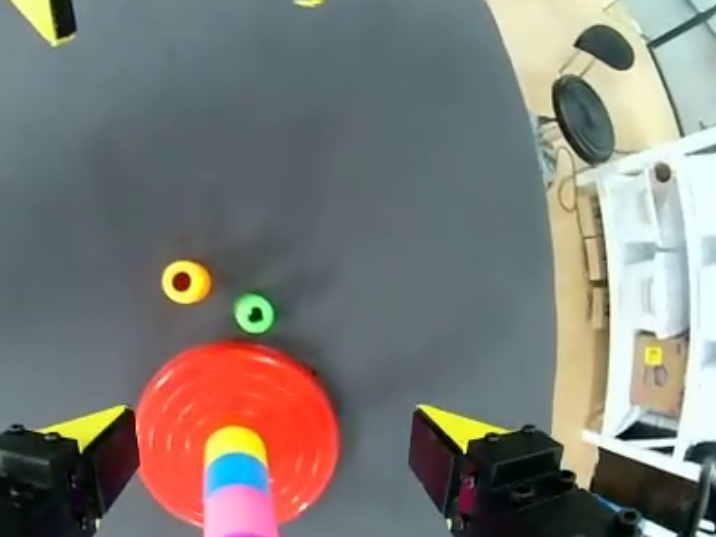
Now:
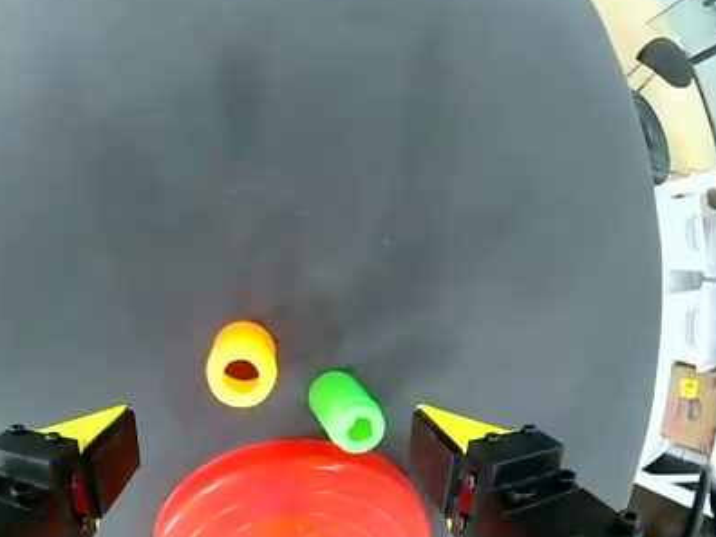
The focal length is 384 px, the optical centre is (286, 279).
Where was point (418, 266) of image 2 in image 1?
[305, 223]
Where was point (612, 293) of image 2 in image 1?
[484, 241]
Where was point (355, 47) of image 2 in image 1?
[262, 79]
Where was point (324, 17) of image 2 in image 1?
[242, 58]
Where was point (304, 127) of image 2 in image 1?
[226, 138]
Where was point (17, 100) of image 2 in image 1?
[33, 125]
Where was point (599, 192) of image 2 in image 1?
[467, 164]
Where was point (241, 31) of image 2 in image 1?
[185, 74]
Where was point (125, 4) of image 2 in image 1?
[106, 55]
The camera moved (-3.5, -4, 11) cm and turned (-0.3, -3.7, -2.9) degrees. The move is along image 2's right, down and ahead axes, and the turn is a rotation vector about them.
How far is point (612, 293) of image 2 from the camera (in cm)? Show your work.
Match in image 1: (484, 241)
Lens distortion: too large to triangulate
Estimated depth ~ 21.9 cm
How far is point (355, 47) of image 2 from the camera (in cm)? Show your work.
Match in image 1: (262, 79)
Lens distortion: too large to triangulate
Estimated depth ~ 20.4 cm
